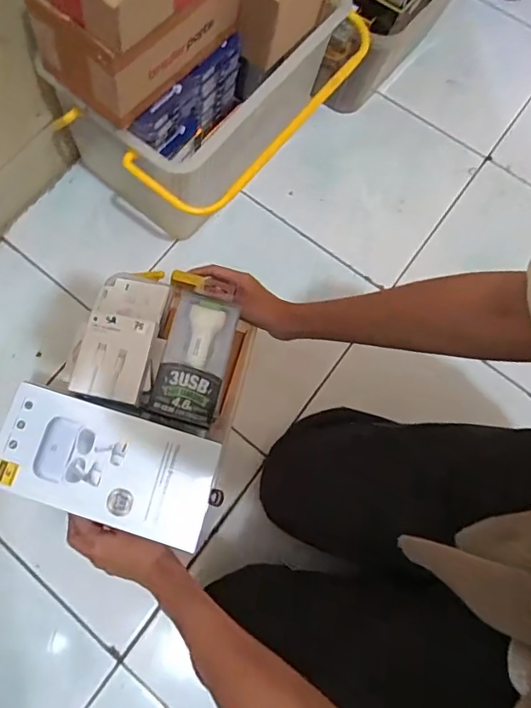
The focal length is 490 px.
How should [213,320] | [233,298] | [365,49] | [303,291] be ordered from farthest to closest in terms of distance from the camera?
[303,291]
[365,49]
[233,298]
[213,320]

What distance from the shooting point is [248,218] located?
2.498 ft

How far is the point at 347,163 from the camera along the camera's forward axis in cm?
81.7

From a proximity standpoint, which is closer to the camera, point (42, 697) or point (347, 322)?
point (347, 322)

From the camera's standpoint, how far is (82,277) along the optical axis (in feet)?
2.305

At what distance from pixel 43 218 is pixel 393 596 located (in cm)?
66.9

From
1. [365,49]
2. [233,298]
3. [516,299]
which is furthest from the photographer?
[365,49]

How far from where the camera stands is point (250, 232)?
762 millimetres

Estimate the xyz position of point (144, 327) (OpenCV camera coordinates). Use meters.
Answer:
(-0.120, -0.029, 0.469)

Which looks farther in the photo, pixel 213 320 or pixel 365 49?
pixel 365 49

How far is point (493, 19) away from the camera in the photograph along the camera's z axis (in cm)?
91.6

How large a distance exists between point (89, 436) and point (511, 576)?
33.3 cm

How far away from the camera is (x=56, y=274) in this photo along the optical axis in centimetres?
69.5

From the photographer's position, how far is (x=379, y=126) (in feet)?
2.737

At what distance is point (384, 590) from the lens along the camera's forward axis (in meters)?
0.589

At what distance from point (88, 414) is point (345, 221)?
1.778ft

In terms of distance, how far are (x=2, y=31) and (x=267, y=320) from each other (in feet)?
1.397

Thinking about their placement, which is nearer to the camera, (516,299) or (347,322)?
(516,299)

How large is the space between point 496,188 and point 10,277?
785 millimetres

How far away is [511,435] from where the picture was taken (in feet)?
1.754

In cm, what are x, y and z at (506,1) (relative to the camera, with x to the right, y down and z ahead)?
(44.8, -67.3, 93.5)

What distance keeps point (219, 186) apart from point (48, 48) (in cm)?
31.5

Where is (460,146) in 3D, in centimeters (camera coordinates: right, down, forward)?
(32.1, -35.7, 85.4)
